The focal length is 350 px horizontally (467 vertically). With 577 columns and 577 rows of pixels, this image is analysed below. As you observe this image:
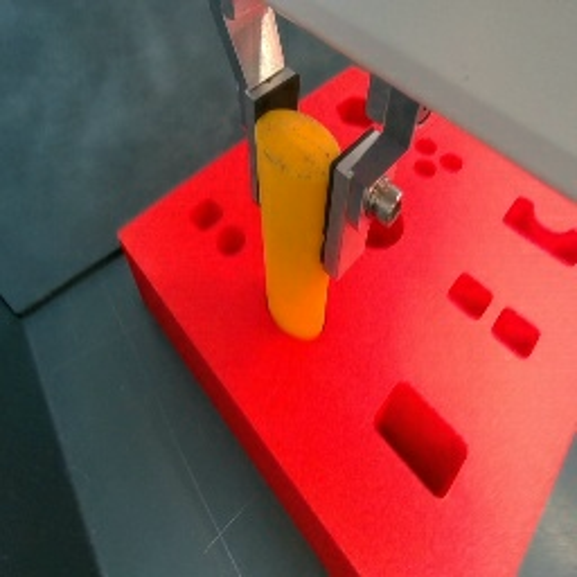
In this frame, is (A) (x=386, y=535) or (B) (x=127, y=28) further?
(B) (x=127, y=28)

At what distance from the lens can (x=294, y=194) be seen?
12.0cm

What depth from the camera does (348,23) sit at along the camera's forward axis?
7.2 cm

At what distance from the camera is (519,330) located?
0.184m

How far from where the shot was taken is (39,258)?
10.01 inches

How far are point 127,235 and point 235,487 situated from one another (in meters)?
0.131

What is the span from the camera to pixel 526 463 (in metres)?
0.146

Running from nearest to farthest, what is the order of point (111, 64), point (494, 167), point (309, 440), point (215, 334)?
point (309, 440)
point (215, 334)
point (494, 167)
point (111, 64)

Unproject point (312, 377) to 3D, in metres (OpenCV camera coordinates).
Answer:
(0.014, 0.031, 0.167)

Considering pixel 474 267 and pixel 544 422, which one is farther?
pixel 474 267

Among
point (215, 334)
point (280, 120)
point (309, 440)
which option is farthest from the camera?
point (215, 334)

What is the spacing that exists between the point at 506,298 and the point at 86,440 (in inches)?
9.63

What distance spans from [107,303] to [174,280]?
0.089m

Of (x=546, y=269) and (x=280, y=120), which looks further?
(x=546, y=269)

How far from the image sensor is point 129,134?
0.279 metres

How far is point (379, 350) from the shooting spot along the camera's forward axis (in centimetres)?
17.3

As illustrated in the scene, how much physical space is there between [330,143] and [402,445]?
0.131m

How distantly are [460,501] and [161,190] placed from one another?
0.262 meters

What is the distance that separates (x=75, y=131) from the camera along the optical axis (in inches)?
10.30

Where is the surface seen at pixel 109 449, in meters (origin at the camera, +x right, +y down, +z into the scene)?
(-0.101, 0.069, 0.204)

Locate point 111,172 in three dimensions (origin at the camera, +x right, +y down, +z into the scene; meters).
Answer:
(-0.133, -0.070, 0.274)

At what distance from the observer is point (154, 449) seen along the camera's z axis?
20.4 centimetres

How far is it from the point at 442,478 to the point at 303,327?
0.292ft
